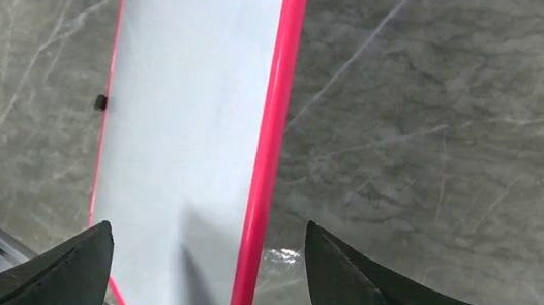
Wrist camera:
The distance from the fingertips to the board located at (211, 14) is 9 centimetres.
